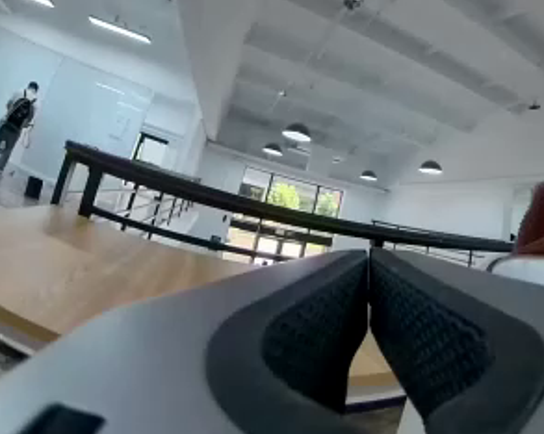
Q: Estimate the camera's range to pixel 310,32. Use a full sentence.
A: The distance from the camera to pixel 310,32 is 3.84 meters.
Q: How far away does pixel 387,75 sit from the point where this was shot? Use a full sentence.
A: The camera sees pixel 387,75 at a depth of 4.22 meters.
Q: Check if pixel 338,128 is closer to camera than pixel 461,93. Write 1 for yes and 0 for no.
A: 0
